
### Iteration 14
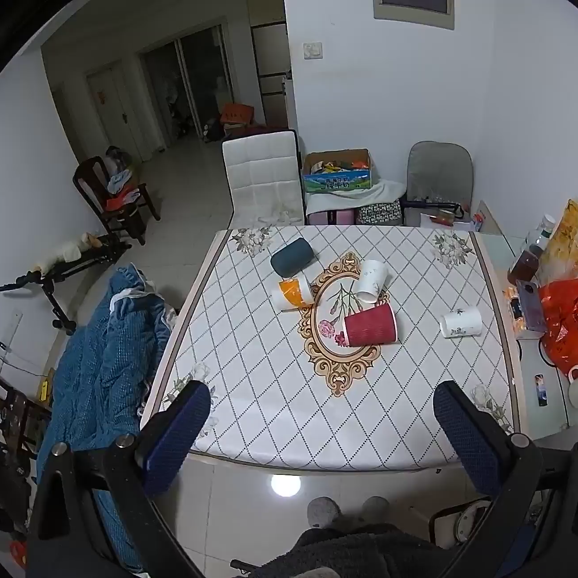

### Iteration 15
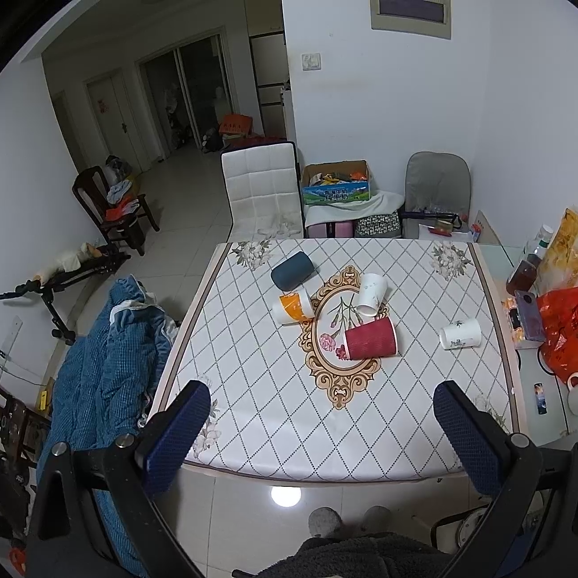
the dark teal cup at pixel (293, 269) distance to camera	71.3 cm.
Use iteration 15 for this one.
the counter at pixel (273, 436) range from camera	50.1 cm.
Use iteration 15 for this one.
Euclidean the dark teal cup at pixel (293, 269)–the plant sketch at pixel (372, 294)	21.9 cm.
